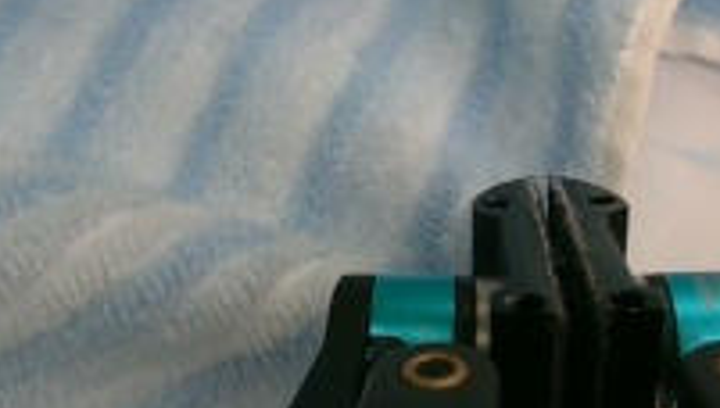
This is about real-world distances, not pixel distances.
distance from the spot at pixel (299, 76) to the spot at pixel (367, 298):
6.1 cm
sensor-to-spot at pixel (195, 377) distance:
9.6 cm
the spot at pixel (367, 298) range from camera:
8.3 cm
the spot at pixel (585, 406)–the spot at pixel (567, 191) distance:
2.9 cm
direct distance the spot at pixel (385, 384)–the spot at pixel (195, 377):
3.7 cm
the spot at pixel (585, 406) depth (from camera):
7.7 cm
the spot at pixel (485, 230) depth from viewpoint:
9.2 cm
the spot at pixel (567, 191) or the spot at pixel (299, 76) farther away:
the spot at pixel (299, 76)
